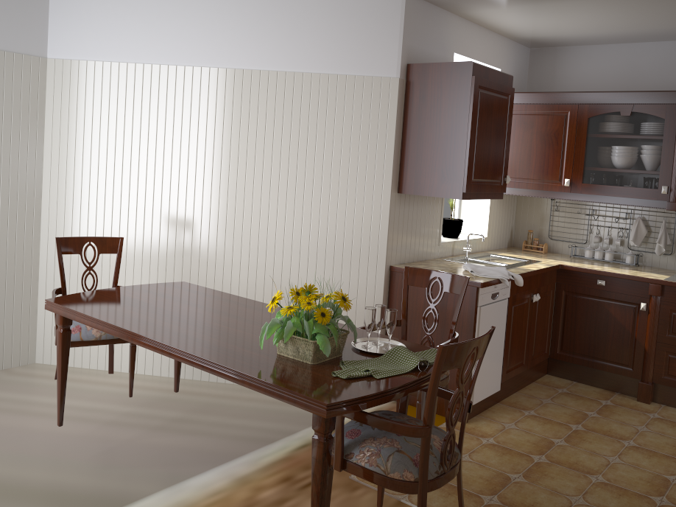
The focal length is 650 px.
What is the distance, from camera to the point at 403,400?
7.72 ft

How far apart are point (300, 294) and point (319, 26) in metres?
2.14

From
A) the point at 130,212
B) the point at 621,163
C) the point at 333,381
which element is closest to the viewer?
the point at 333,381

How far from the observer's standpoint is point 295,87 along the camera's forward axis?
3.86 meters

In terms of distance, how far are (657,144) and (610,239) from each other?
3.01 ft

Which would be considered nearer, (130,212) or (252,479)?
(252,479)

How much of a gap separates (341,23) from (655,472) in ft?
9.62

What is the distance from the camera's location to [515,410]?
4.00 m

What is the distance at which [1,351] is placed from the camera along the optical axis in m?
4.10

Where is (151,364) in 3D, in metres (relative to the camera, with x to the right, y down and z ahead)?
(-1.18, 0.70, 4.20)

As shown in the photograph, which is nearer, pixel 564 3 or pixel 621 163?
pixel 564 3

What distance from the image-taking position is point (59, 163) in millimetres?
4085

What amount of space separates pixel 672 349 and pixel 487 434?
1.48m

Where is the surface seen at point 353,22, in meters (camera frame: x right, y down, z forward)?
(0.09, -1.37, 3.78)

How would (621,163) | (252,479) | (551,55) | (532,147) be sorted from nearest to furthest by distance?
(252,479) < (621,163) < (532,147) < (551,55)

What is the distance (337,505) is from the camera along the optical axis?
282 centimetres

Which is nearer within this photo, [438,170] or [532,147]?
[438,170]

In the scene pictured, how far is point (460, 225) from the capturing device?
15.5 feet

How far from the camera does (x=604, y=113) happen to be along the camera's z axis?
4.44 metres

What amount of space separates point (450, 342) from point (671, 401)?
2.24 m

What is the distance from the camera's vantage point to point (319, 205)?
3941mm

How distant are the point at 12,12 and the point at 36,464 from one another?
8.50 ft

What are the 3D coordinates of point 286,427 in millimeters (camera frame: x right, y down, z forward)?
(-278, 923, 3567)
